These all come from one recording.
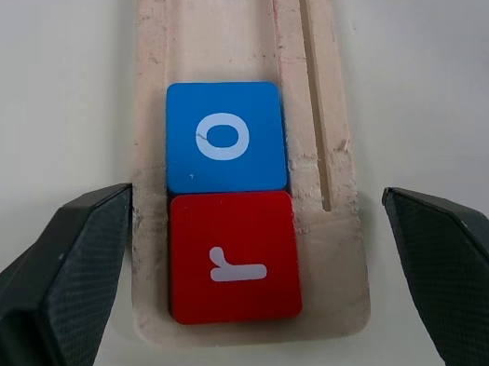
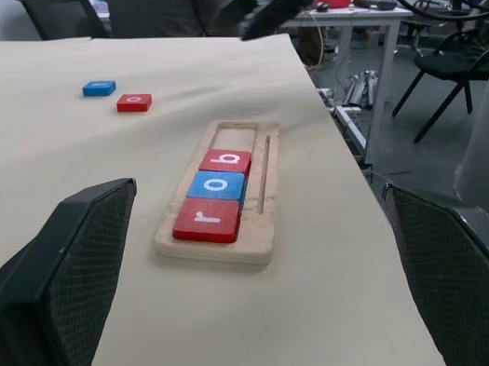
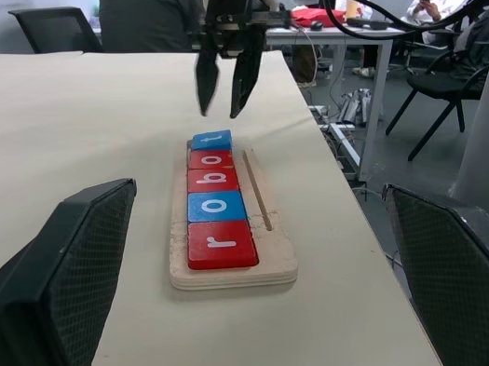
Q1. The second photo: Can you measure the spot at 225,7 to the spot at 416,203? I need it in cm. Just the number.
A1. 37.1

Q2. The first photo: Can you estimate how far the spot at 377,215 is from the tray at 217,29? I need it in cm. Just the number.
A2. 7.6

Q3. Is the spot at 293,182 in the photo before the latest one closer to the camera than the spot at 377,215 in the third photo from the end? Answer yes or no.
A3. no

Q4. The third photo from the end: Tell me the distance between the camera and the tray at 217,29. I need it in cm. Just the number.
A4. 11.5

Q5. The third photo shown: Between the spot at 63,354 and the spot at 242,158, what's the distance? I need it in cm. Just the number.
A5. 24.5

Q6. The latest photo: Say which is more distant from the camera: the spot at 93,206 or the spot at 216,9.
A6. spot at 216,9

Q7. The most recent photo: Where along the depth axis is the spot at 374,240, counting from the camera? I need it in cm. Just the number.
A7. 21.7

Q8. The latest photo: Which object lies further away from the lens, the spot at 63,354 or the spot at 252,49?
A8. spot at 252,49

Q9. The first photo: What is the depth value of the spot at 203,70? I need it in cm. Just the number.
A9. 11.2

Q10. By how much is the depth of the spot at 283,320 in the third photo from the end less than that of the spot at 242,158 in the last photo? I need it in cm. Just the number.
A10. 21.1

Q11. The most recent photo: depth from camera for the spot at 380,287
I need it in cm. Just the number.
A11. 18.3

